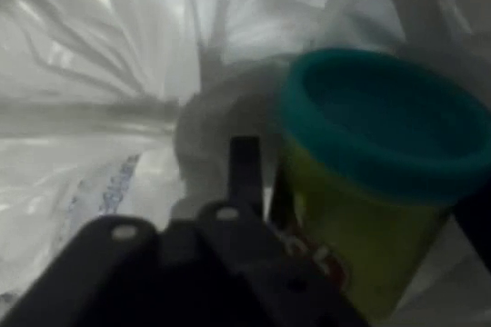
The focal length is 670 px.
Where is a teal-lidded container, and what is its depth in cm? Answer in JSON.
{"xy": [387, 137], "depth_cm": 15.0}
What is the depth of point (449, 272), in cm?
16.7
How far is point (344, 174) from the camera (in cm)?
13.7
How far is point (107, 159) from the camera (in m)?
0.174
